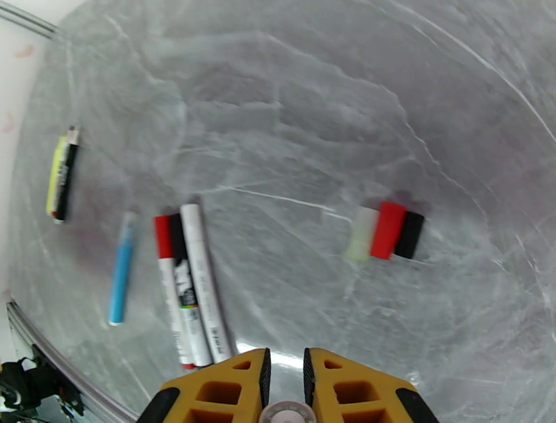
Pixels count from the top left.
Of the yellow pen seen at (55, 170) and the blue pen seen at (121, 272), the lower depth value goes to the blue pen.
The straight-line distance between the surface at (344, 34) and the yellow pen seen at (55, 170) is 40.9 centimeters.
The surface at (179, 209) lies at roughly 25.6 centimeters from the camera.
The depth at the surface at (344, 34) is 21.6 centimeters.
The camera sees the bench seen at (312, 104) at a depth of 22.3 centimeters.
Of the pair the surface at (348, 328) and the surface at (64, 346), the one farther out is the surface at (64, 346).
